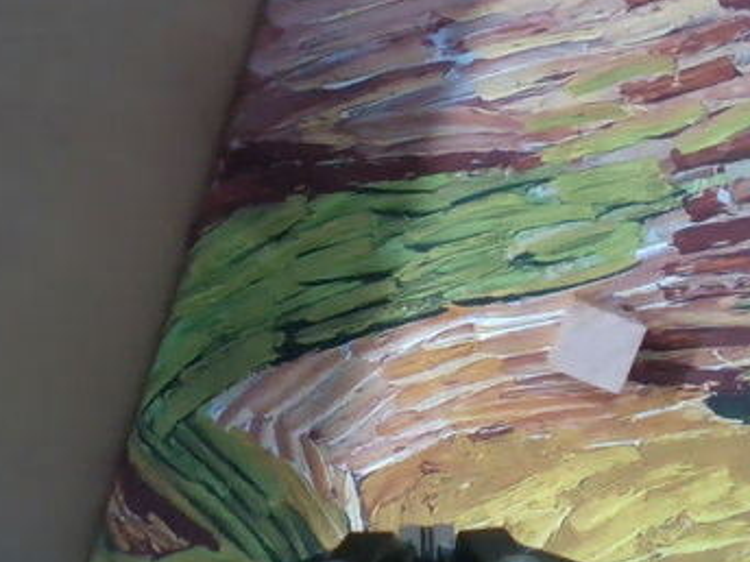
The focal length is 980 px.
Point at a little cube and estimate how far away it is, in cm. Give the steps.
Location: (598, 345)
Edge pixels: (559, 325), (636, 356)
Span in the image = sqrt((636 - 559)^2 + (356 - 325)^2) = 83 px
Physical span ≈ 3.3 cm
Distance from the camera = focal length * physical span / span in the image = 980 * 3.3 / 83 = 39.0 cm
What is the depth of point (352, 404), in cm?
43.3
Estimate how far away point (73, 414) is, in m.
0.410
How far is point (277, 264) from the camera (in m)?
0.428
